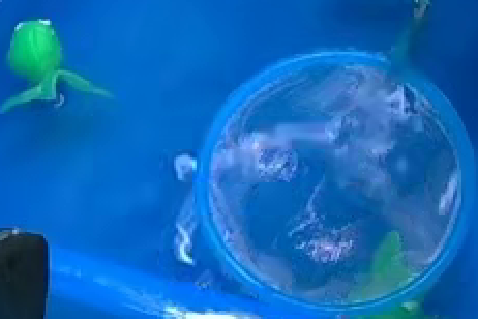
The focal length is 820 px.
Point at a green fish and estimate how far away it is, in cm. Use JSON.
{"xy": [36, 48], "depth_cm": 24.6}
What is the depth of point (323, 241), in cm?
21.5
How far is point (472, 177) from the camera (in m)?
0.206
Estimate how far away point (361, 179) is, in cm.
22.0
